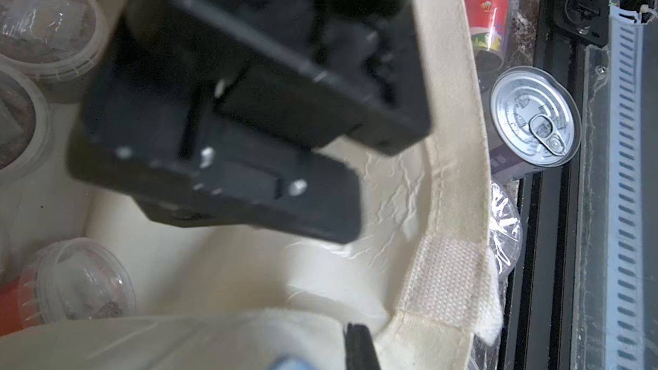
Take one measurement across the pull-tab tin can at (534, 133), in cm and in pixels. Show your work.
Real size ≈ 7.6 cm
Edges: (527, 67), (538, 170)
Size in pixels = √((538 − 527)² + (170 − 67)²) = 104 px
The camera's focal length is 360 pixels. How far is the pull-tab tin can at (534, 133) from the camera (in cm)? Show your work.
Distance from the camera = focal length × real size ÷ size in pixels = 360 × 7.6 ÷ 104 = 26.3 cm
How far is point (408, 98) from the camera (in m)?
0.085
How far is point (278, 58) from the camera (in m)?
0.064
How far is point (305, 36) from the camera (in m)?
0.070
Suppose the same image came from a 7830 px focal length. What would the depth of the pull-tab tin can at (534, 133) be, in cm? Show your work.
Distance from the camera = focal length × real size ÷ size in pixels = 7830 × 7.6 ÷ 104 = 572.2 cm
